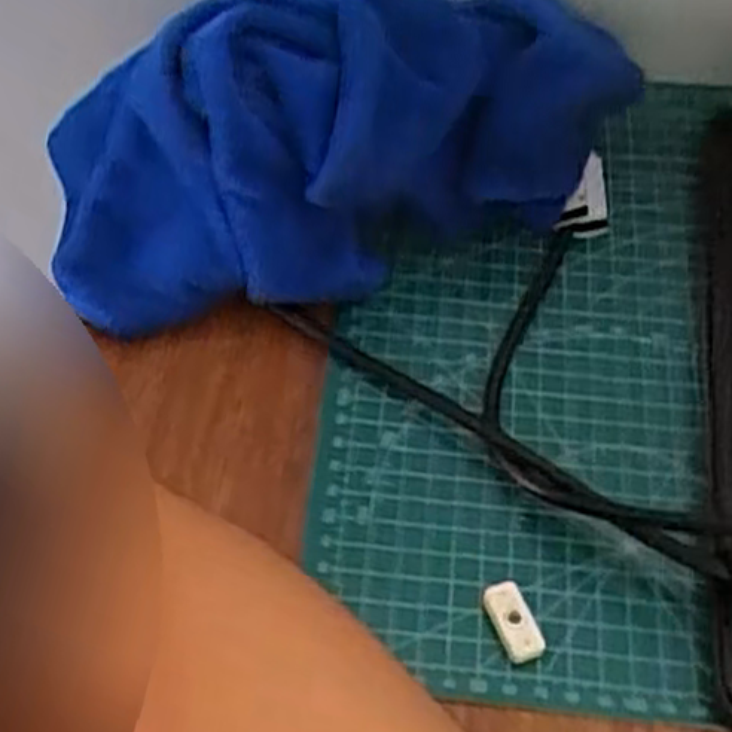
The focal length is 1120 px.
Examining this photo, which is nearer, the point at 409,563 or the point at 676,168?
the point at 409,563

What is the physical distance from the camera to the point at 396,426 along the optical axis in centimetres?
42.4

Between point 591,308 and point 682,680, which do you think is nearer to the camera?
point 682,680

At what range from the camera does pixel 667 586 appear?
0.39m

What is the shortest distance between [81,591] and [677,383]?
0.787ft

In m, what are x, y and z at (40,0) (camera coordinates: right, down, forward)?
(-0.230, -0.259, 0.780)

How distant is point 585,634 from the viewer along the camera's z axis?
15.06 inches

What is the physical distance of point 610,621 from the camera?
38.7cm

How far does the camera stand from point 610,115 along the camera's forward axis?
19.51 inches

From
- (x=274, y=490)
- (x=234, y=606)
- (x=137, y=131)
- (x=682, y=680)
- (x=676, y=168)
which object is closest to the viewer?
(x=234, y=606)

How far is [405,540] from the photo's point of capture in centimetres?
40.0

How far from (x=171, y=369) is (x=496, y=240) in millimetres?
146

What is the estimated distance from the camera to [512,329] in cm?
45.2

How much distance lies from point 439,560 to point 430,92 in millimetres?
181

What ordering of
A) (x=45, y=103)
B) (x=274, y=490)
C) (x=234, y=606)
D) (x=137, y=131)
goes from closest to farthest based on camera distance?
(x=234, y=606)
(x=274, y=490)
(x=137, y=131)
(x=45, y=103)

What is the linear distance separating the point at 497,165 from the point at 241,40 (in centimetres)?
11.7

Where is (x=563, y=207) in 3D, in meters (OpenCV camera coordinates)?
(0.082, -0.066, 0.465)

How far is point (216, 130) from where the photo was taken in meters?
0.43

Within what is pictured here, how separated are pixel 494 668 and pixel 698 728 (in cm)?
6.6

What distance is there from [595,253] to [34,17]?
500mm

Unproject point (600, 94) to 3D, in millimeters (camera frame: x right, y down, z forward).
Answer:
(102, -119, 488)

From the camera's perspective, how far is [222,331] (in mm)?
444

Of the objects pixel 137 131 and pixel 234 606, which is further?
pixel 137 131
